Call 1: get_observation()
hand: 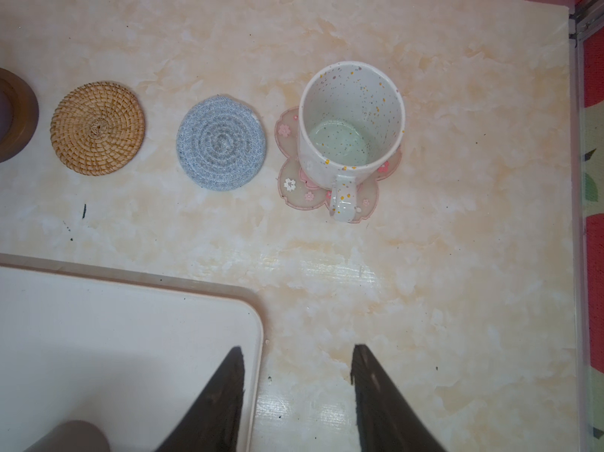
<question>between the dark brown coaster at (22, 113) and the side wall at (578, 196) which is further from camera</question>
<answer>The side wall</answer>
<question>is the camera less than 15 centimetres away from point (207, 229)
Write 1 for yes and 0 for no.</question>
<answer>0</answer>
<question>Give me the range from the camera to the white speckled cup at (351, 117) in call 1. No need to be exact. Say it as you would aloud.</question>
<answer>Twenty-eight centimetres</answer>
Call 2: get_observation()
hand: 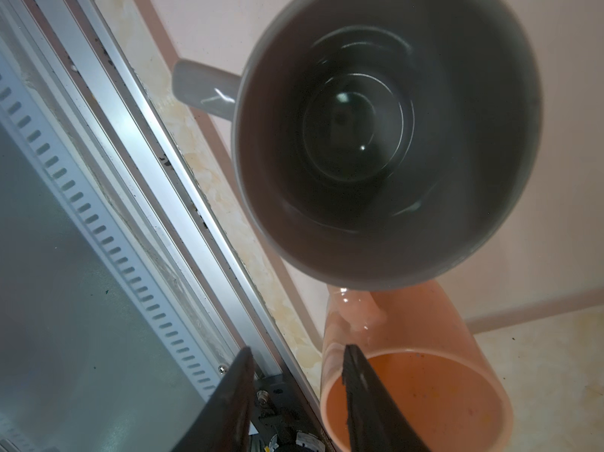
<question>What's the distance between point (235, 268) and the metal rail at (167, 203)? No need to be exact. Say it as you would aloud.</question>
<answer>Eight centimetres</answer>
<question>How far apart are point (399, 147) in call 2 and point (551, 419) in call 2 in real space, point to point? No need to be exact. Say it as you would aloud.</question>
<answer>Twenty-eight centimetres</answer>
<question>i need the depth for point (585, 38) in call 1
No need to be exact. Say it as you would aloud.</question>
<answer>Thirty-eight centimetres</answer>
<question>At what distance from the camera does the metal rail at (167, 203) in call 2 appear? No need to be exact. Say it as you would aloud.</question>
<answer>Twenty-two centimetres</answer>
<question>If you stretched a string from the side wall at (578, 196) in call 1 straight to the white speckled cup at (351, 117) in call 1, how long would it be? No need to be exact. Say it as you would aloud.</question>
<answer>Thirty-one centimetres</answer>
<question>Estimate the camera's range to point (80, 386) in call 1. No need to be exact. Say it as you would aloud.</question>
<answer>Twenty-seven centimetres</answer>
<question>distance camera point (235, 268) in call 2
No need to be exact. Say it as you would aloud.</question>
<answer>Twenty-three centimetres</answer>
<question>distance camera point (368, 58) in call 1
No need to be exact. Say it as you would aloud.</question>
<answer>Thirty-two centimetres</answer>
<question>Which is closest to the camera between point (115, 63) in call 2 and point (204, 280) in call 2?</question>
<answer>Point (115, 63) in call 2</answer>
